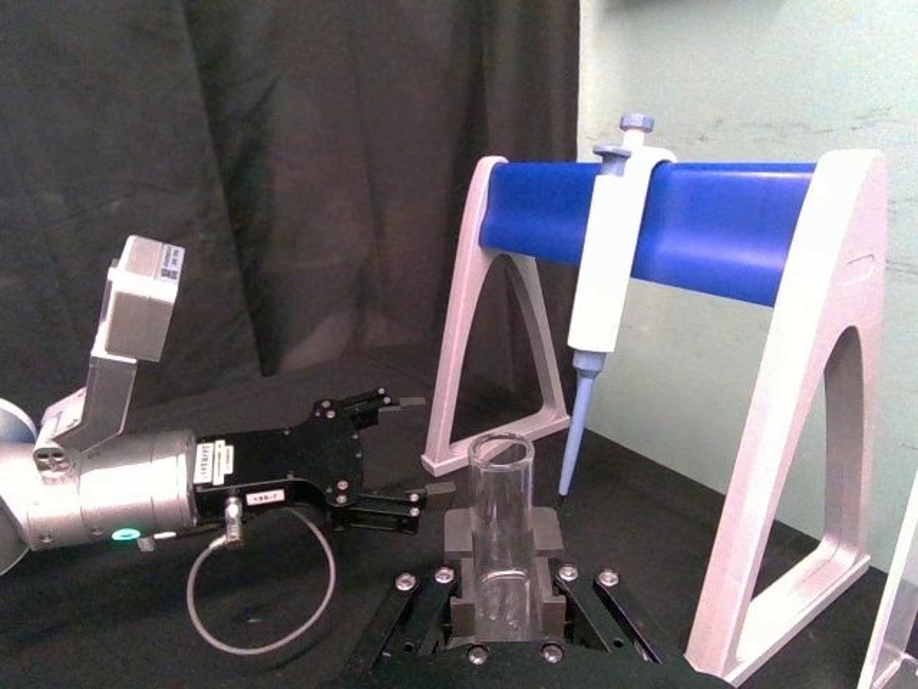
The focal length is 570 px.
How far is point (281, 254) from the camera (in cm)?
73.8
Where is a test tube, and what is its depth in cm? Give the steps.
Location: (498, 455)
Edge pixels: (472, 538), (532, 536)
Size in pixels = √((532 - 472)² + (538 - 536)²) = 60 px
True size ≈ 1.5 cm
Depth = focal length · true size / size in pixels = 570 · 1.5 / 60 = 14.2 cm
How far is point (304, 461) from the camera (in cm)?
33.9
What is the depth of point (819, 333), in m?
0.25
